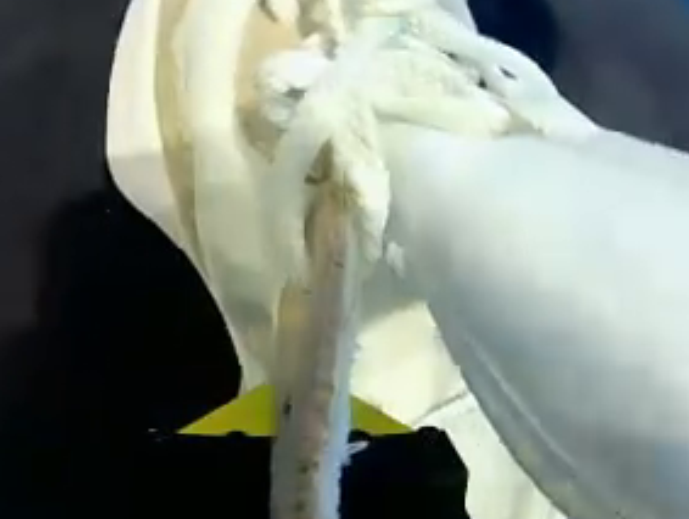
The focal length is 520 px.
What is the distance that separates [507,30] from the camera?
9.80 inches

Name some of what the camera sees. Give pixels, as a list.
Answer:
- shoe (597, 293)
- white lace strand (310, 366)

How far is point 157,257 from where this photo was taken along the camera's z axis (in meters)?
0.183

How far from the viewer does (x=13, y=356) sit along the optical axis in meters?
0.161

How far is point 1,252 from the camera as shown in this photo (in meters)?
0.164

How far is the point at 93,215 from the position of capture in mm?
177

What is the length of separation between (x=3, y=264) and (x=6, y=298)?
0.043ft

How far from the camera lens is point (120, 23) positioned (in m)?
0.186

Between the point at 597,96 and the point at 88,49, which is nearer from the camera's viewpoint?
the point at 88,49

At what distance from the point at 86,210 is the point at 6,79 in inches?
2.70

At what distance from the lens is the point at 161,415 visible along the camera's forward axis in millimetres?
177

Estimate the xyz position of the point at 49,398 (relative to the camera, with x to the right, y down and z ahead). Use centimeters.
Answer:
(-10.7, 5.5, 16.4)

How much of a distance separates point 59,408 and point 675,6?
481mm

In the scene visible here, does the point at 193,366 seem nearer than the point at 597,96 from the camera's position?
Yes

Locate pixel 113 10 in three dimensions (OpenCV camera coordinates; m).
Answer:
(-0.099, -0.104, 0.185)

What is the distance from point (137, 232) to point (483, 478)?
17.0cm

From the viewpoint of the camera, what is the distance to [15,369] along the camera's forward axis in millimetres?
161
